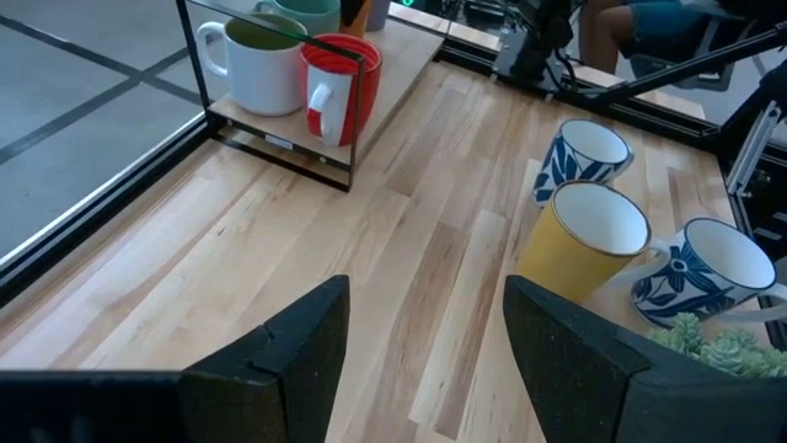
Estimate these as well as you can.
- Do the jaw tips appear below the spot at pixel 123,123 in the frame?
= yes
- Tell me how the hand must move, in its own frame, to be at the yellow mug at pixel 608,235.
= right 193mm, down 85mm, forward 260mm
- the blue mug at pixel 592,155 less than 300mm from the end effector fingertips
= no
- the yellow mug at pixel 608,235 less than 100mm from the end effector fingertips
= no
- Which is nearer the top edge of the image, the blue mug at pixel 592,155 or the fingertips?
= the blue mug at pixel 592,155
